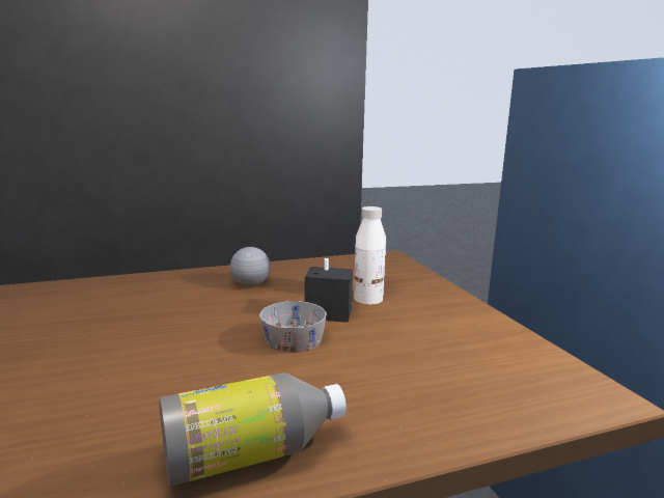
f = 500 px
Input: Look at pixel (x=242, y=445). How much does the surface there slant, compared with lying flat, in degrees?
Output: Around 83 deg
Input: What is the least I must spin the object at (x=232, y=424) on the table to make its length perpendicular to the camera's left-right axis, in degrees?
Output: Around 66 deg
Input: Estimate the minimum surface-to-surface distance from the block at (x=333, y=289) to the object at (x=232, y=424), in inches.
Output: Around 9 inches
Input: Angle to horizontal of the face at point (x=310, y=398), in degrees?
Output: Around 50 deg
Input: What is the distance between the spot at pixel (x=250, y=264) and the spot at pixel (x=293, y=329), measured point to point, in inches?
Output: Around 9 inches
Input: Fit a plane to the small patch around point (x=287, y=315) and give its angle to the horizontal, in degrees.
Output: Around 80 deg
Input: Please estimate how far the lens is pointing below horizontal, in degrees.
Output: Around 16 deg
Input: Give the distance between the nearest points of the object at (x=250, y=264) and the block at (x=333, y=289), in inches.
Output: Around 4 inches
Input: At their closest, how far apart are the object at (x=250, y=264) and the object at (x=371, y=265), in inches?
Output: Around 6 inches
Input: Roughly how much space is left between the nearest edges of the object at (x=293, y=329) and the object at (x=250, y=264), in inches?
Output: Around 6 inches
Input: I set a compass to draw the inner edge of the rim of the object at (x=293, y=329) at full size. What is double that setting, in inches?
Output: Around 3 inches
